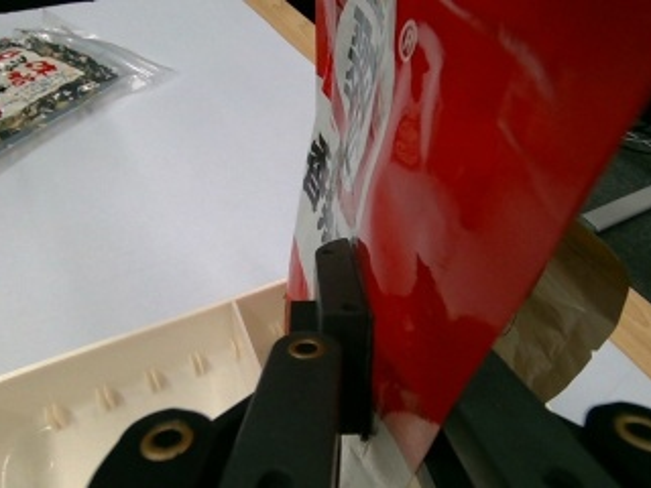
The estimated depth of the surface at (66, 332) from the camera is 0.270 m.
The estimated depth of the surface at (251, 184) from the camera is 0.370 m.
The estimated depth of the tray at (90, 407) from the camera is 0.234 m.
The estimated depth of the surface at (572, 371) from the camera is 0.136 m.
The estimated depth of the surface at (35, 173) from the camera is 0.355 m.
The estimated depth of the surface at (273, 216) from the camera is 0.349 m.
